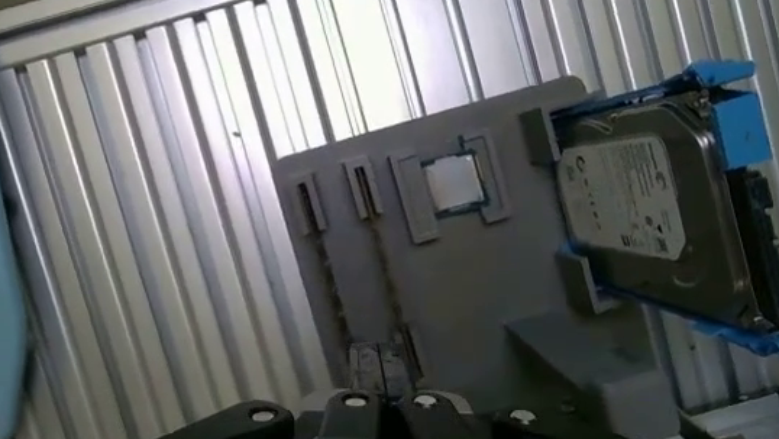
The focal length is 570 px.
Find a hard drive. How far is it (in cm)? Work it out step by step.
Position in the image: (663, 194)
Edge pixels: (652, 88), (685, 314)
Size in pixels = √((685 - 652)² + (314 - 88)²) = 228 px
Actual size ≈ 10.6 cm
Depth = focal length · actual size / size in pixels = 570 · 10.6 / 228 = 26.5 cm
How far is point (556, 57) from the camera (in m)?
0.371
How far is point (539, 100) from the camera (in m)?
0.363
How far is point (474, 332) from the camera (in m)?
0.370
